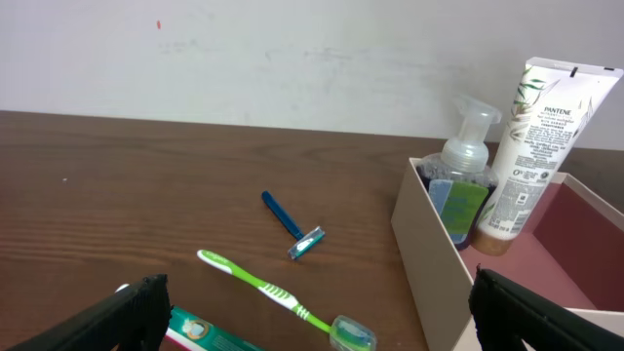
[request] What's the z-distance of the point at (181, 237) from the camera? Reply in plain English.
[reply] Around 13.3 in.
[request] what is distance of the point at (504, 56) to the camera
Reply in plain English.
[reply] Looks like 22.4 in.
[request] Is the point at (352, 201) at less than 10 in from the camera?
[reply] No
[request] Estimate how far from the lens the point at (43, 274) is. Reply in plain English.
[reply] Estimated at 11.0 in.
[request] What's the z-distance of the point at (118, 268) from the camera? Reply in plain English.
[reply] 11.6 in, roughly.
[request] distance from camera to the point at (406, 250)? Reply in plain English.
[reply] It's about 13.1 in away.
